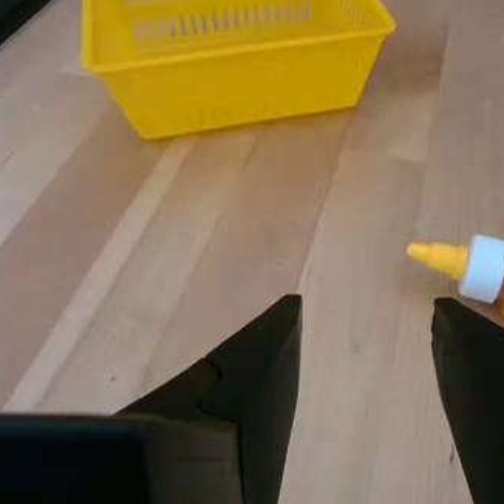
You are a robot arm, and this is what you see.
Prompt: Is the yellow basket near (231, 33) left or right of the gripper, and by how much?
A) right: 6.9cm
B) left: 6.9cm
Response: B

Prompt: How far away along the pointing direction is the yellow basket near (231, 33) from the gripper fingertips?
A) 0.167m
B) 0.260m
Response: B

